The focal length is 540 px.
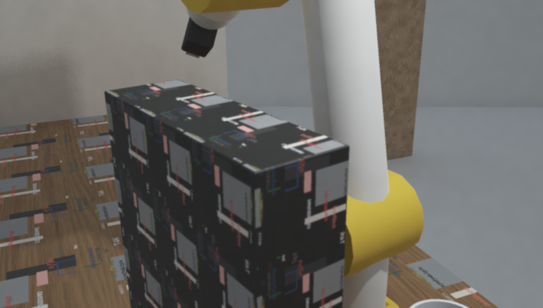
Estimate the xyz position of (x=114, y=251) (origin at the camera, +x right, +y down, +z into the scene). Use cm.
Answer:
(-21.8, 13.4, 74.5)

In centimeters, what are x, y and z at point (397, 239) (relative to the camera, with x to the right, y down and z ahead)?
(11.5, 7.8, 49.2)

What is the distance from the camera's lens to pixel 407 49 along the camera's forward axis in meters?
2.524

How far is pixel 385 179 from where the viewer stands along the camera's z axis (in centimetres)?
49.2

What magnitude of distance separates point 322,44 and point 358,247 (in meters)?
0.177

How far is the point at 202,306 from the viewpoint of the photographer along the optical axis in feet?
1.090

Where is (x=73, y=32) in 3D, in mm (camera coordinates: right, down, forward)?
(-465, -286, 1266)

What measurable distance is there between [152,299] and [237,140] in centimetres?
18.3

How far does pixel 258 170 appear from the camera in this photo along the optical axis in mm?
249

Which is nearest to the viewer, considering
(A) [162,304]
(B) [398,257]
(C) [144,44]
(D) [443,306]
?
(A) [162,304]

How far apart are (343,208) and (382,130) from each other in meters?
0.207

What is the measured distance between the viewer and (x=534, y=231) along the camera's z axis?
2012mm

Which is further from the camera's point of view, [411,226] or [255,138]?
[411,226]

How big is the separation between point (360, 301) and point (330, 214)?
10.05 inches

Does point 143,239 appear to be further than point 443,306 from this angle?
No

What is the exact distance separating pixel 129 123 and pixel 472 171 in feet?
7.999

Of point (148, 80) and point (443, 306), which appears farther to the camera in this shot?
point (148, 80)

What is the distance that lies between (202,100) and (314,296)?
15.1cm

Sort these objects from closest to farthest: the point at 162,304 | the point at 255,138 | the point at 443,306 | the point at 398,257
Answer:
1. the point at 255,138
2. the point at 162,304
3. the point at 443,306
4. the point at 398,257

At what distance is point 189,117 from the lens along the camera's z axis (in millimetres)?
329

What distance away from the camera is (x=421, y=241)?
76.91 inches

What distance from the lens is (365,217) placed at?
1.549ft

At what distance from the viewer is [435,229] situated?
6.682ft
